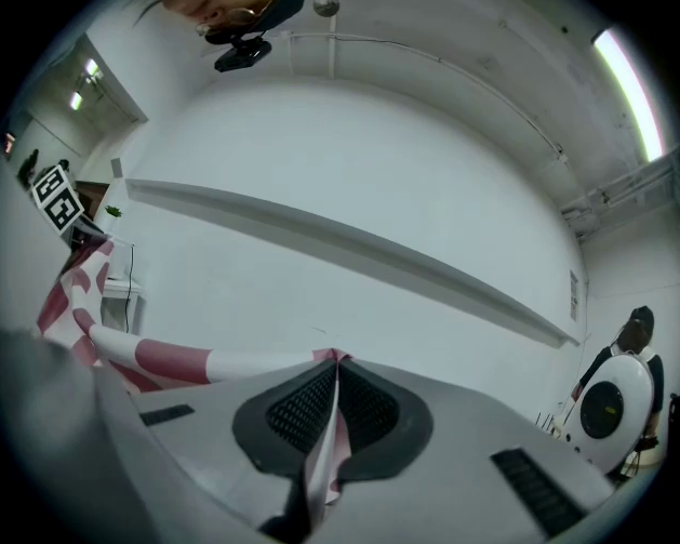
point (420, 151) camera depth	848 millimeters
est. distance point (396, 141) to point (426, 362)	1344 millimeters
spatial distance point (420, 151) to point (385, 160)	289 millimeters
point (426, 362) camera depth	769 millimeters
Distance (point (411, 332), point (283, 231))	872 millimeters
point (396, 141) depth value	852 millimeters
